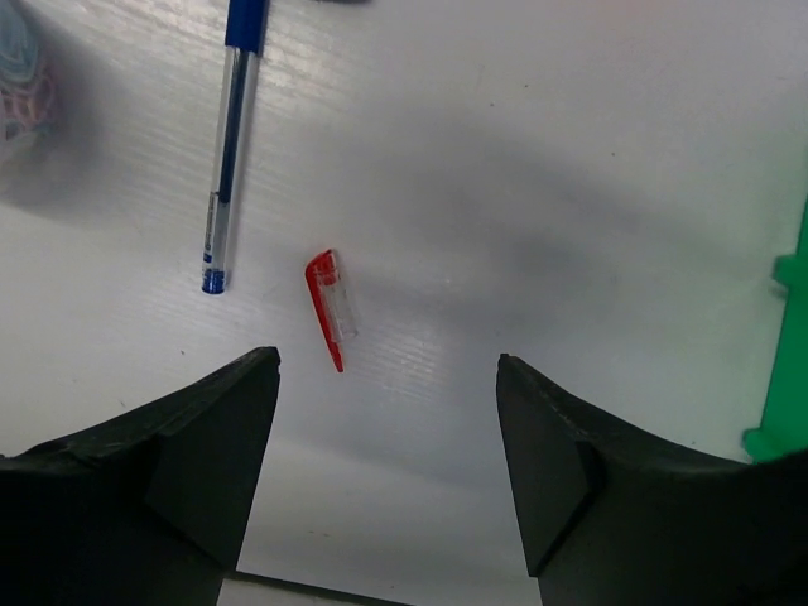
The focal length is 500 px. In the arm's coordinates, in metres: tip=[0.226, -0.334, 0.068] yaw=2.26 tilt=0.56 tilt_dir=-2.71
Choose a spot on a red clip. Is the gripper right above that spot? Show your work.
Red clip: pixel (323, 278)
Going straight down, the gripper lands at: (369, 305)
Error right in the picture ≈ -0.017 m
Error up in the picture ≈ 0.013 m
Picture right, in the arm's axes = (cos(yaw), sin(yaw)) = (cos(2.26), sin(2.26)) = (-0.636, 0.772)
Picture up, in the arm's axes = (-sin(yaw), cos(yaw)) = (-0.772, -0.636)
Move = error right × picture right + error up × picture up = -0.017 × (-0.636, 0.772) + 0.013 × (-0.772, -0.636) = (0.001, -0.021) m
New position = tip + move = (0.226, -0.334) + (0.001, -0.021) = (0.227, -0.355) m
Length of the move = √(0.001² + (-0.021)²) = 0.021 m
Lined up (within 0.02 m)? 0.021 ≥ 0.02, so no
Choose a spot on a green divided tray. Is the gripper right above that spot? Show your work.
Green divided tray: pixel (780, 434)
Going straight down, the gripper lands at: (369, 305)
Error right in the picture ≈ 0.189 m
Error up in the picture ≈ -0.065 m
Picture right, in the arm's axes = (cos(yaw), sin(yaw)) = (cos(2.26), sin(2.26)) = (-0.636, 0.772)
Picture up, in the arm's axes = (-sin(yaw), cos(yaw)) = (-0.772, -0.636)
Move = error right × picture right + error up × picture up = 0.189 × (-0.636, 0.772) + (-0.065) × (-0.772, -0.636) = (-0.070, 0.187) m
New position = tip + move = (0.226, -0.334) + (-0.070, 0.187) = (0.156, -0.147) m
Length of the move = √((-0.070)² + 0.187²) = 0.200 m
Lined up (within 0.02 m)? 0.200 ≥ 0.02, so no
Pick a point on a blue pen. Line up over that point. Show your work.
Blue pen: pixel (229, 154)
Going straight down, the gripper lands at: (369, 305)
Error right in the picture ≈ -0.048 m
Error up in the picture ≈ 0.059 m
Picture right, in the arm's axes = (cos(yaw), sin(yaw)) = (cos(2.26), sin(2.26)) = (-0.636, 0.772)
Picture up, in the arm's axes = (-sin(yaw), cos(yaw)) = (-0.772, -0.636)
Move = error right × picture right + error up × picture up = -0.048 × (-0.636, 0.772) + 0.059 × (-0.772, -0.636) = (-0.015, -0.075) m
New position = tip + move = (0.226, -0.334) + (-0.015, -0.075) = (0.211, -0.409) m
Length of the move = √((-0.015)² + (-0.075)²) = 0.076 m
Lined up before the move (within 0.02 m)? 0.076 ≥ 0.02, so no
